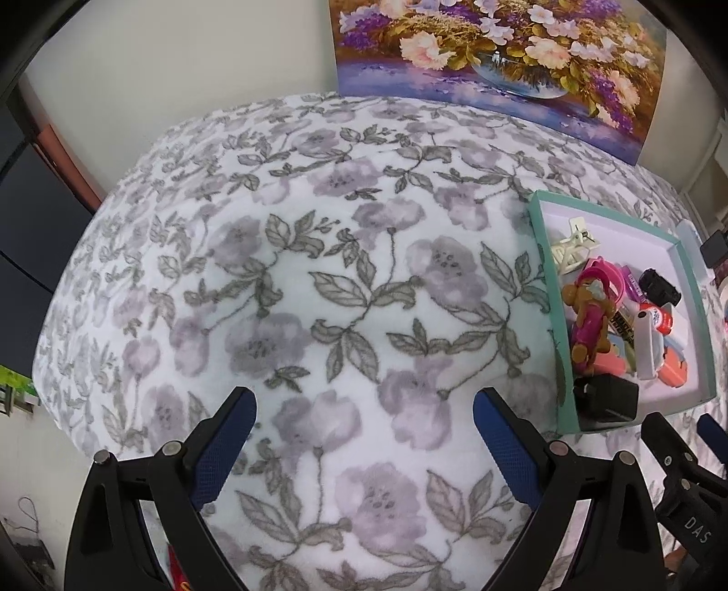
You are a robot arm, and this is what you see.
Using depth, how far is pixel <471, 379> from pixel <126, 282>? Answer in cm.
~41.6 centimetres
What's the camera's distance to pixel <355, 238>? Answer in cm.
Roughly 25.5 centimetres from the viewpoint.
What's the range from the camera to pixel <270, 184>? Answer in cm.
The depth is 28.0 centimetres.
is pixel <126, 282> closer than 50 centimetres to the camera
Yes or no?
Yes
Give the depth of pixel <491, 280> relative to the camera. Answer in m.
Close to 0.225 metres.
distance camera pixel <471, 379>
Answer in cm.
19.5 centimetres from the camera.
